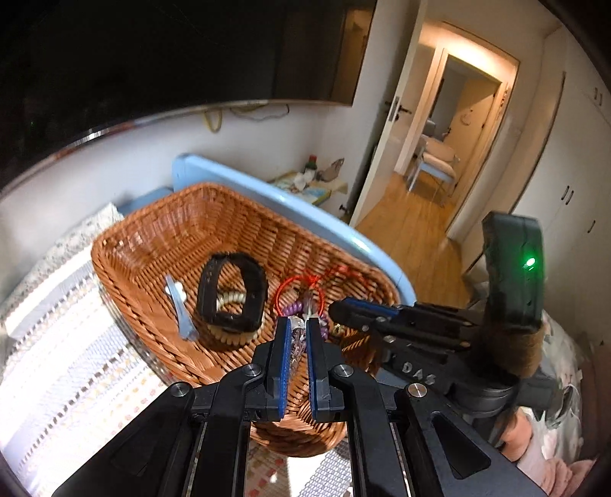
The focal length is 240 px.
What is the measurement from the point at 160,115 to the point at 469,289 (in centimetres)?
206.4

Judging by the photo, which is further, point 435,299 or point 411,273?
point 411,273

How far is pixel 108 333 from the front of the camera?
0.599ft

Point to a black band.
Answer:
[231, 290]

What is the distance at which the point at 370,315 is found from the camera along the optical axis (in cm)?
16.0

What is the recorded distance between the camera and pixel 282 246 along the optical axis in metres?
0.269

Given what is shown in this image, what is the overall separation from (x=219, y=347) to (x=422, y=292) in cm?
152.7

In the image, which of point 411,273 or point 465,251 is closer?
point 411,273

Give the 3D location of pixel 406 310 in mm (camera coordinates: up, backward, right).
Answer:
(-38, -166, 81)

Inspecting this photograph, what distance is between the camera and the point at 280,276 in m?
0.276

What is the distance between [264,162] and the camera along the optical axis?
635 millimetres

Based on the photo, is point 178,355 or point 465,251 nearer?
point 178,355

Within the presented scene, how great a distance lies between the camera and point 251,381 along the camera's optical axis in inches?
2.77

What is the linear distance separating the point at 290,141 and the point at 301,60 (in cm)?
33.0

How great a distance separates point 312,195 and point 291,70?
1.363ft

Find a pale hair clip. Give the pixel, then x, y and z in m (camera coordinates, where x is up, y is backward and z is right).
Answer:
[179,306], at (-0.043, -0.205, -0.118)

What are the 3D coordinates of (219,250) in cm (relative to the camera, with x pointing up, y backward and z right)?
(1.4, -28.4, -10.2)

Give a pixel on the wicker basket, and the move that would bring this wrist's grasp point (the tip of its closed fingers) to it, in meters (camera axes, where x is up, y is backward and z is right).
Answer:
[153, 244], offset (0.055, -0.120, -0.182)

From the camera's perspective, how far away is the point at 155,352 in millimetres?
134

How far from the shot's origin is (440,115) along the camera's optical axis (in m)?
3.033
